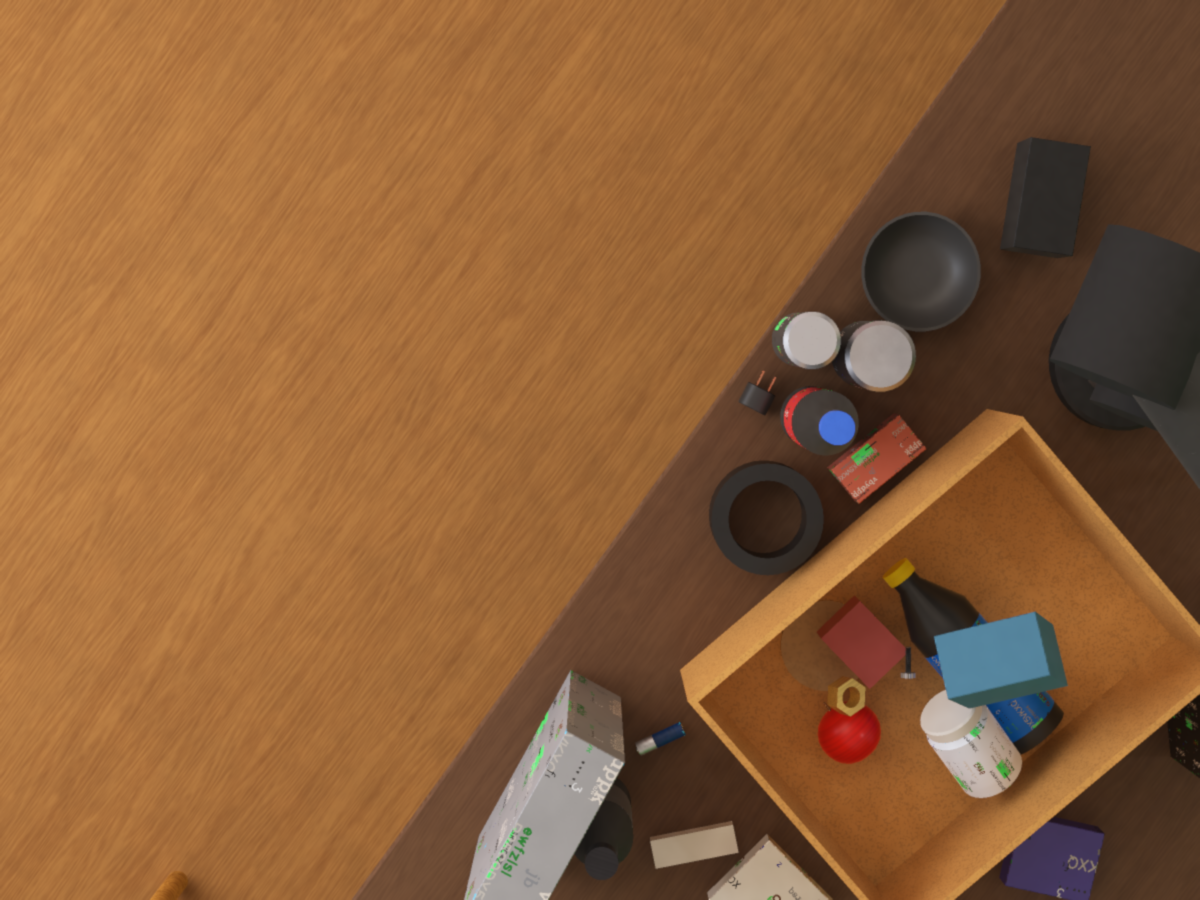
(1) How far does the can near (875, 355) lie from the point of view of this shot?
A: 5.3 meters B: 3.2 meters C: 1.9 meters
Solution: C
(2) What depth would a depth sensor at the camera report for the spot at (284, 687)?
A: 1.7 meters B: 2.7 meters C: 4.4 meters
Solution: B
(3) Range to the box near (876, 458)?
A: 2.0 meters B: 4.3 meters C: 2.9 meters
Solution: A
(4) Which sits further from the lens, the charger near (757, 396) or the spot at (475, 258)?
A: the spot at (475, 258) B: the charger near (757, 396)
Solution: A
(5) At what distance from the camera does the block near (693, 844) appear?
A: 2.0 meters B: 3.8 meters
Solution: A
